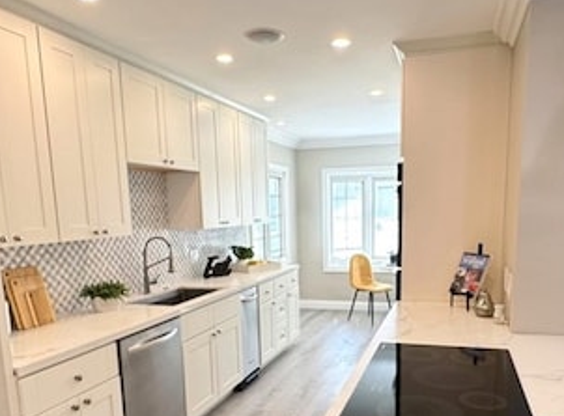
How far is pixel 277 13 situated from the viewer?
102 inches

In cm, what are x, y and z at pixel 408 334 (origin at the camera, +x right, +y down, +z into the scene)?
(59, 60, 210)

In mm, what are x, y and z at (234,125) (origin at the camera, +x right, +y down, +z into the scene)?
(-415, -709, 4627)

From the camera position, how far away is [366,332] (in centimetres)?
550

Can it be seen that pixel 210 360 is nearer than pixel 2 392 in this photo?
No

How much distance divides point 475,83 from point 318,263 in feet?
14.8

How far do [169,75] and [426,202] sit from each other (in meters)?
2.05

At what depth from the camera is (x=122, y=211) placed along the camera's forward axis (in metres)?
3.07

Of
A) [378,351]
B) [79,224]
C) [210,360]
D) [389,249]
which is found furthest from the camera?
[389,249]

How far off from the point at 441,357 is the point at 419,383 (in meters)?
0.30

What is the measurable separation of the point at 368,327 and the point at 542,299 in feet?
12.7

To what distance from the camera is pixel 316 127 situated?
19.7ft

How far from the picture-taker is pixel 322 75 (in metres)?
3.71

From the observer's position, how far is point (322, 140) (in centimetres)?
694

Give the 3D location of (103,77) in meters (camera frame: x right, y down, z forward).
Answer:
(-1.02, -0.72, 3.02)

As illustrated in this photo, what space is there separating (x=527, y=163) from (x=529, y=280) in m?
0.53

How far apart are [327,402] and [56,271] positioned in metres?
2.17

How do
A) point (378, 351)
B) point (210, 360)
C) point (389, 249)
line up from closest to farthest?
point (378, 351), point (210, 360), point (389, 249)

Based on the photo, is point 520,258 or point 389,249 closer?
point 520,258

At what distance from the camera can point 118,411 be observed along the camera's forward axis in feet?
7.94

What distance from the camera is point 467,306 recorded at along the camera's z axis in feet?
8.65

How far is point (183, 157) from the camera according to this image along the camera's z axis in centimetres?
379
